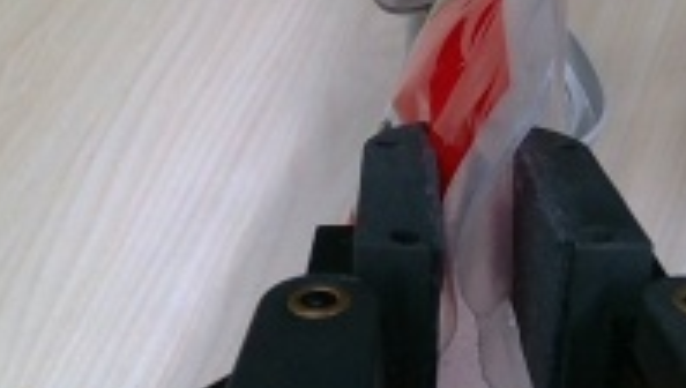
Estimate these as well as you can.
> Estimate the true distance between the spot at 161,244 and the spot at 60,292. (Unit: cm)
5.3
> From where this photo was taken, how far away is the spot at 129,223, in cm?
39.9
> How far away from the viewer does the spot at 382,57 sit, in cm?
42.1
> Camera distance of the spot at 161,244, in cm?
39.3
